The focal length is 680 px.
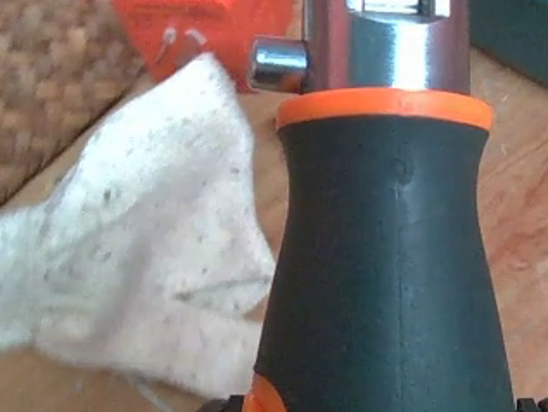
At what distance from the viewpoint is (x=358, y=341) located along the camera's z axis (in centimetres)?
7.0

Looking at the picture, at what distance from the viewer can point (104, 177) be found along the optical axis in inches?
11.89

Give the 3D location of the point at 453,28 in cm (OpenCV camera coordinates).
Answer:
(2.2, -2.1, 7.8)

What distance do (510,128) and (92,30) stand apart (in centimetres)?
19.3

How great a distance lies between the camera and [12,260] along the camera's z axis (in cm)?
30.8

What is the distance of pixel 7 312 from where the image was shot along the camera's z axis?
29.4 cm

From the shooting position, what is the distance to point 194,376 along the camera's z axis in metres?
0.251

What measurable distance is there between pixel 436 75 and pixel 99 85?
0.910 ft

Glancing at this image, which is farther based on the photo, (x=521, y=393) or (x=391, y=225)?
(x=521, y=393)

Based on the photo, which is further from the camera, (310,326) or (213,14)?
(213,14)

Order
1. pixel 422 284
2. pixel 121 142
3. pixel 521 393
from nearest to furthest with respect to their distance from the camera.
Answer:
pixel 422 284 < pixel 521 393 < pixel 121 142

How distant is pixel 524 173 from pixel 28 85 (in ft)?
0.710

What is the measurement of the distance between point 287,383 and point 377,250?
0.057 feet

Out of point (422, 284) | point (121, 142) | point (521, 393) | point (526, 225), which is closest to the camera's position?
point (422, 284)

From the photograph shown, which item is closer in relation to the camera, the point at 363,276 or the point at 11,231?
the point at 363,276

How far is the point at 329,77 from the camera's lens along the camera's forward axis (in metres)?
0.078

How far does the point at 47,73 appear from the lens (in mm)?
312

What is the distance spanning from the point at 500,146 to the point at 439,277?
0.755 feet

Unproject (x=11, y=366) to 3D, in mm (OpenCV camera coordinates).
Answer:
(-103, 64, 288)

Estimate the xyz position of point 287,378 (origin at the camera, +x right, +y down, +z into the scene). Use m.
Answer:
(0.002, 0.019, 0.074)

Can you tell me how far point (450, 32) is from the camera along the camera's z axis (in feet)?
0.255

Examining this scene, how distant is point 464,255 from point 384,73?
0.022m

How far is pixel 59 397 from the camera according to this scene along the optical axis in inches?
10.77
